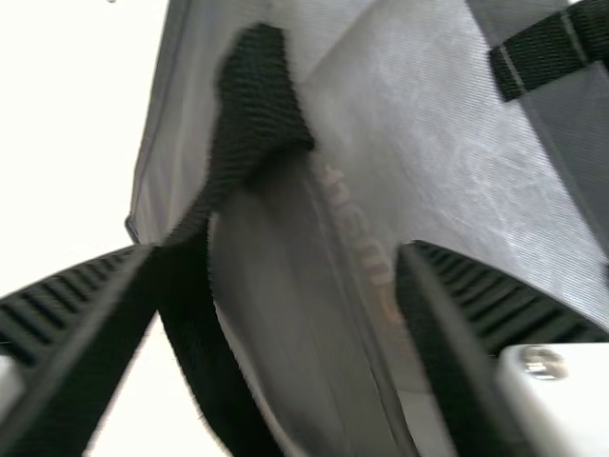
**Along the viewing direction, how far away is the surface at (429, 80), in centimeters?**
21.5 centimeters.

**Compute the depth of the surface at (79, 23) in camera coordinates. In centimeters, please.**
47.0 centimeters.

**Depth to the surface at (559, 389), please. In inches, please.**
2.4 inches.

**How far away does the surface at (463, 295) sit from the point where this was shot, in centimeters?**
9.2 centimeters.

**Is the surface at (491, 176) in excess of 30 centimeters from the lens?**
Nope.

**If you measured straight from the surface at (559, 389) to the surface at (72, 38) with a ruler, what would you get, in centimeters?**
58.1 centimeters.

